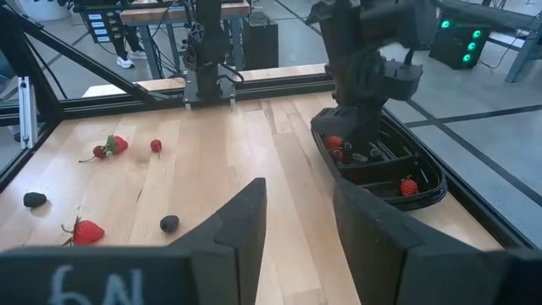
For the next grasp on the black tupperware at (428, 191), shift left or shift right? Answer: right
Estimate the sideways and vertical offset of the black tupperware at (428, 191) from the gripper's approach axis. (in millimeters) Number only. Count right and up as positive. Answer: 214, -134
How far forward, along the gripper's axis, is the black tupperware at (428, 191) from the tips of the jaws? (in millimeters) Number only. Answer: 255
